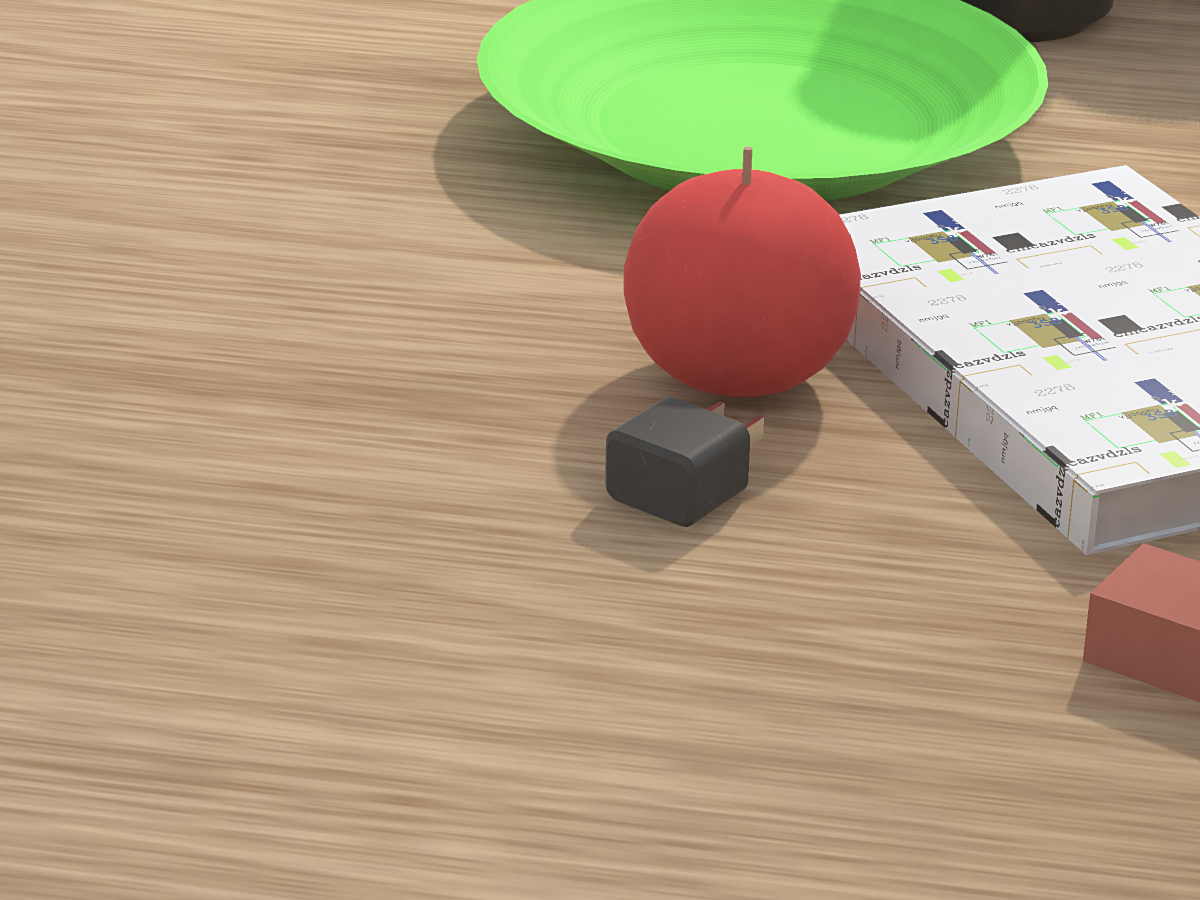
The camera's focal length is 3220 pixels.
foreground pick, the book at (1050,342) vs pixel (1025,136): book at (1050,342)
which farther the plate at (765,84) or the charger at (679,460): plate
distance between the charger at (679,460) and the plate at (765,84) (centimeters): 29.0
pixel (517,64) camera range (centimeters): 104.3
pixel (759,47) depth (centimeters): 109.3
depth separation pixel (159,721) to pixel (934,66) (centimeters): 33.0
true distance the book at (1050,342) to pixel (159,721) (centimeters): 27.8
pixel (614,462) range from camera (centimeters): 82.5
